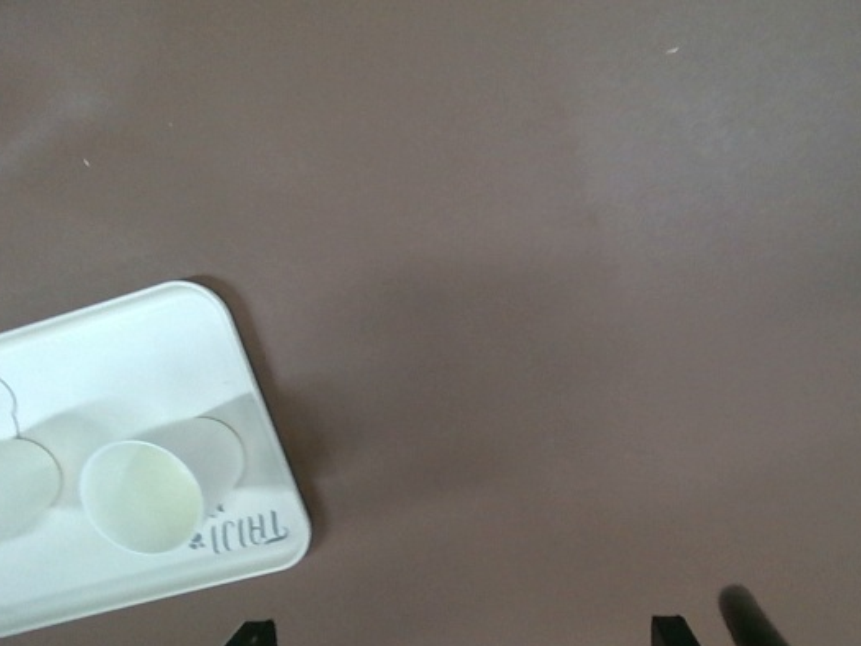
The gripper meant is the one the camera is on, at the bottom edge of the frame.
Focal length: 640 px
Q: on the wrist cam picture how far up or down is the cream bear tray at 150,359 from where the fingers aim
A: 0.052 m up
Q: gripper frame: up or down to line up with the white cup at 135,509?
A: down
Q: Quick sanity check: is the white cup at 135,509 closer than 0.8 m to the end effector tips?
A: yes
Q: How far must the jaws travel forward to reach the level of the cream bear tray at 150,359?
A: 0.292 m
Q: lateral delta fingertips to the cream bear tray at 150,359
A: 0.237 m left
